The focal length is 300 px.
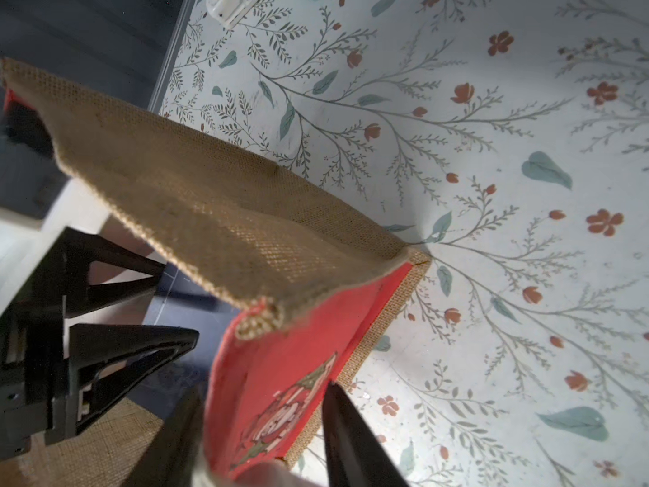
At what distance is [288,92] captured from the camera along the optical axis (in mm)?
337

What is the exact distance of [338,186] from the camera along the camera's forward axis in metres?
0.309

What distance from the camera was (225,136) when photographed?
1.223 feet

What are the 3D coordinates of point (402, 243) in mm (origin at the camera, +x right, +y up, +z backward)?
(64, 0, -278)

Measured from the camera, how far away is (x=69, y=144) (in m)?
0.089

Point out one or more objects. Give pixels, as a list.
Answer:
- white handle (256, 481)
- red side panel (294, 354)

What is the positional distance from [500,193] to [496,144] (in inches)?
1.41

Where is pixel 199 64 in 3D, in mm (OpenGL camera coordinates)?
(-177, 235, -397)

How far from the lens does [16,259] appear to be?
0.345 feet

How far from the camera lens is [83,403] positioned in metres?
0.139

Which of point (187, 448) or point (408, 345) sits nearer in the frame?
point (187, 448)

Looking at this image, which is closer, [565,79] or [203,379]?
[203,379]

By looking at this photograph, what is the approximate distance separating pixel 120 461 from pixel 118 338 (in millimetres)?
151

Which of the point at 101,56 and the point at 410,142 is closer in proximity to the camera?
the point at 410,142

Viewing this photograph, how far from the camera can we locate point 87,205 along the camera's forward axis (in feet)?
0.337

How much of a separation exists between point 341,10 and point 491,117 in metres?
0.179

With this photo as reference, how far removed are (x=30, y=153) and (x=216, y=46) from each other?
363 millimetres

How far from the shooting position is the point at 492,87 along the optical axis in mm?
263
